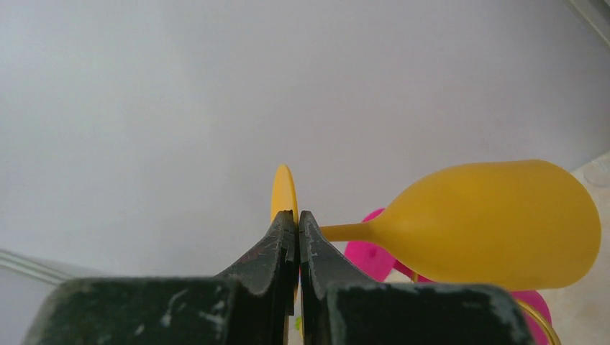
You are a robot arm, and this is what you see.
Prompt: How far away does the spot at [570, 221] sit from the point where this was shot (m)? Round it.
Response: I'd say 0.15m.

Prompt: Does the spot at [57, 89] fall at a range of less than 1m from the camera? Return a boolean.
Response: true

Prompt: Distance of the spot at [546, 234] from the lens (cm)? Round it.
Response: Approximately 15cm.

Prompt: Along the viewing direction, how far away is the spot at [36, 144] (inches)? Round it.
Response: Around 23in.

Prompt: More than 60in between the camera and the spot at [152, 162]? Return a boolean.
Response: false

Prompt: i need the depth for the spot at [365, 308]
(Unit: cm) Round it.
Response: It's 3cm away.

